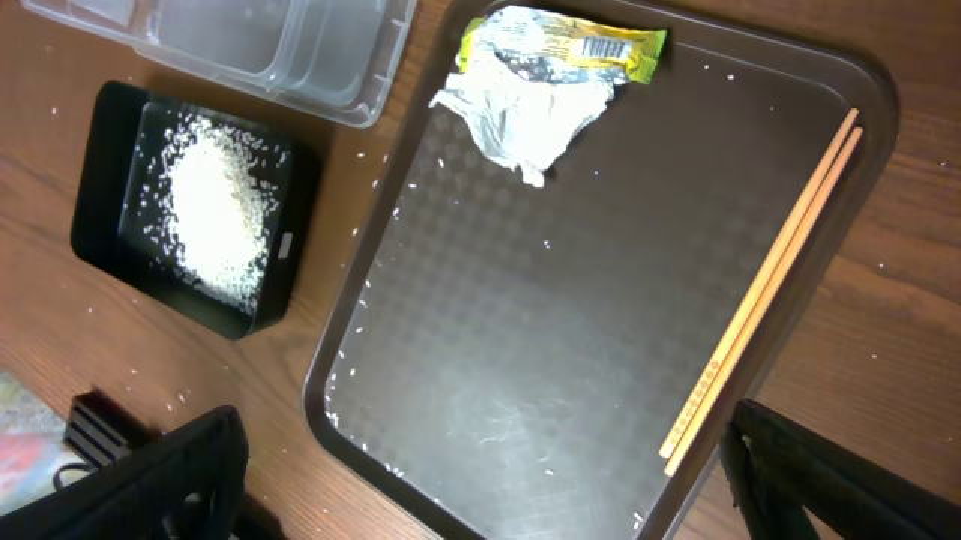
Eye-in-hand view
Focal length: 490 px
Is the tissue @ column 526, row 111 leftward or rightward of the gripper? Reply in plain English.
=> Right.
Along the gripper's pointing direction, how far is the fingertip plane from the tissue @ column 526, row 111? Reply in plain English.
=> I'd say 27.7 cm.
